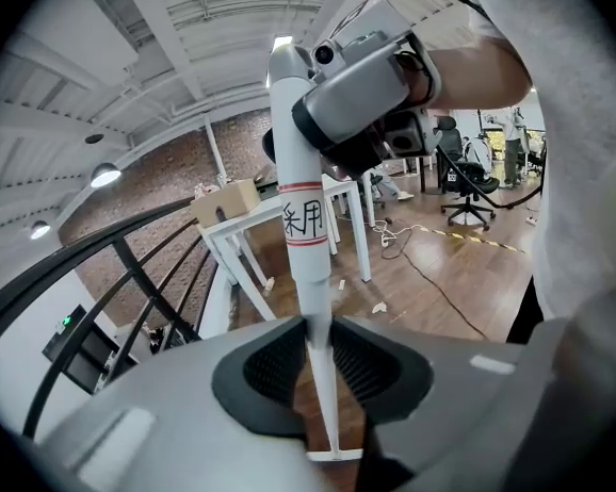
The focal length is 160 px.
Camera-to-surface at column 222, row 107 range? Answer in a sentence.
Measured from the camera, the surface at column 222, row 107 is 252.0 centimeters away.
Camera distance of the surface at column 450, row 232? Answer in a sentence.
The camera is separated from the surface at column 450, row 232 by 133.8 centimeters.
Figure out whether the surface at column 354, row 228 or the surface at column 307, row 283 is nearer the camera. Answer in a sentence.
Comparing the surface at column 307, row 283 and the surface at column 354, row 228, the smaller distance from the camera belongs to the surface at column 307, row 283.
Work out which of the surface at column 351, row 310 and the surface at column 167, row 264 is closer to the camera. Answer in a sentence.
In the depth comparison of the surface at column 351, row 310 and the surface at column 167, row 264, the closer one is the surface at column 351, row 310.
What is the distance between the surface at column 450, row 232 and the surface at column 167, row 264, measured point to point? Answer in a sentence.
A straight line from the surface at column 450, row 232 to the surface at column 167, row 264 would be 544.7 centimeters long.
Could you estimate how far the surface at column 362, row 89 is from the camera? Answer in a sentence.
In camera coordinates, the surface at column 362, row 89 has a depth of 5.4 centimeters.
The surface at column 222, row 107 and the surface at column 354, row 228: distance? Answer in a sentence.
As the crow flies, the surface at column 222, row 107 to the surface at column 354, row 228 is 386.0 centimeters.
